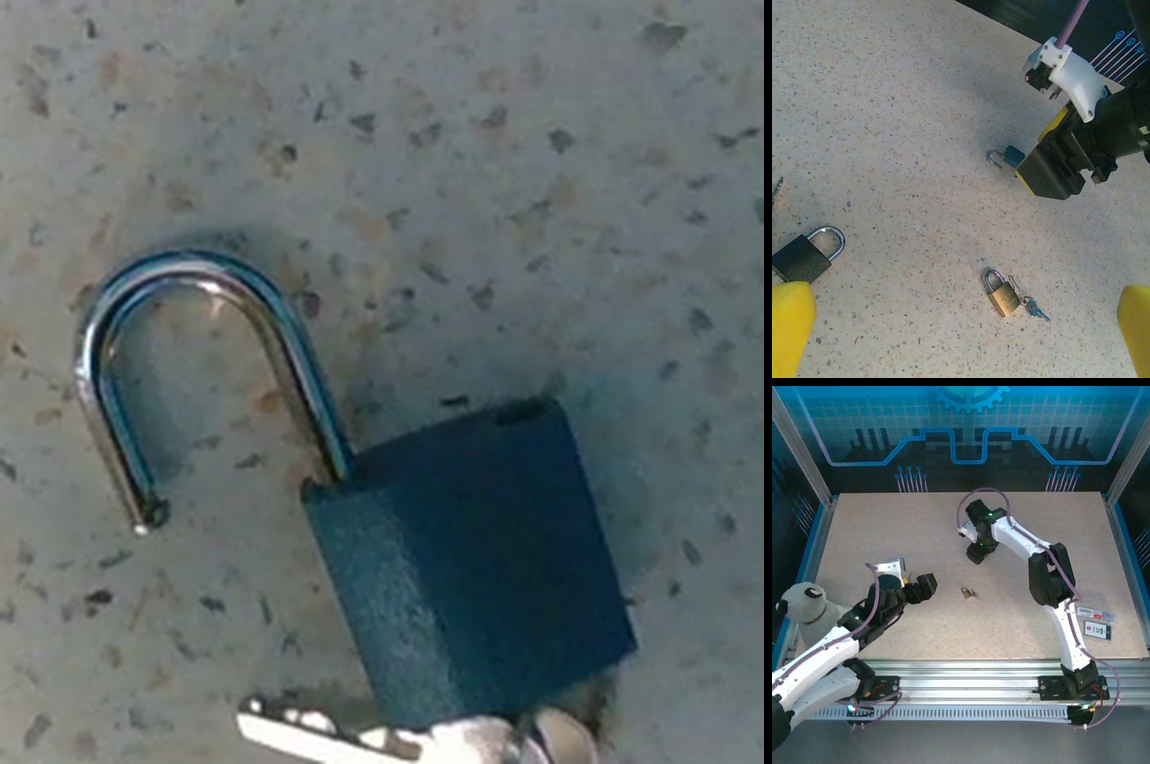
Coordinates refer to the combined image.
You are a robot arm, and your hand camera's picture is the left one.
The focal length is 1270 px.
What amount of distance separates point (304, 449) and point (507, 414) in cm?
1.9

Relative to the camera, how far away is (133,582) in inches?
4.63

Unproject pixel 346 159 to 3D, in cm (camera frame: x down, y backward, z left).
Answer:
(-2.0, -11.2, 0.3)

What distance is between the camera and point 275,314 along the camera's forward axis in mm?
109

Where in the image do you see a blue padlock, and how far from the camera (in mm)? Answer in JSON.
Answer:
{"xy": [468, 562], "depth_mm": 111}

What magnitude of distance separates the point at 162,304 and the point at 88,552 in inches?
0.95

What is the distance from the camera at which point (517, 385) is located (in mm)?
119

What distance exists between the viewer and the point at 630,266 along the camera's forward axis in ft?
0.388

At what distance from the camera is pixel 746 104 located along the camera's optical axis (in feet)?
0.382

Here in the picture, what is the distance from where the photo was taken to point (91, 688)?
0.392 ft

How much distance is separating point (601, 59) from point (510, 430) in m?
0.034

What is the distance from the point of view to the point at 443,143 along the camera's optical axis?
113 mm

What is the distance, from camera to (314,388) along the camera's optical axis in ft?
0.363

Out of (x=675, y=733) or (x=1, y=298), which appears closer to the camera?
(x=1, y=298)

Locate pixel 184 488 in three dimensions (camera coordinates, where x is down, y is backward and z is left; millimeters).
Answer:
(10, -116, 18)
